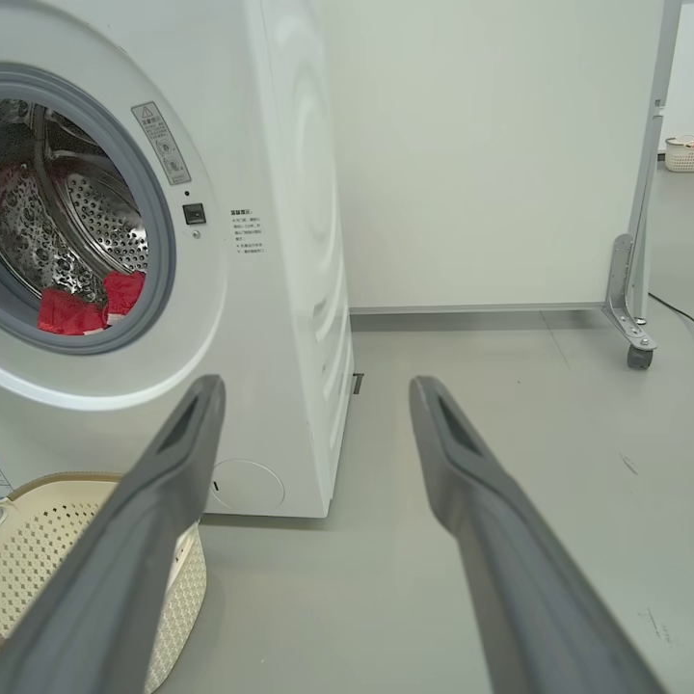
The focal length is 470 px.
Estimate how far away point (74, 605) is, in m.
0.06
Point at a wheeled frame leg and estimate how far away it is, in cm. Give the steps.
Pixel: (618, 314)
Edge pixels: (613, 250), (637, 368)
Span in pixels = √((637 - 613)² + (368 - 250)²) = 120 px
True span ≈ 24.8 cm
Distance from the camera = focal length × true span / span in pixels = 470 × 24.8 / 120 = 97.1 cm
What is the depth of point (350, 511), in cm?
70.3
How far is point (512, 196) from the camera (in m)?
0.94
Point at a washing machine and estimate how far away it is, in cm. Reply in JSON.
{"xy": [103, 128], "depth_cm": 45.0}
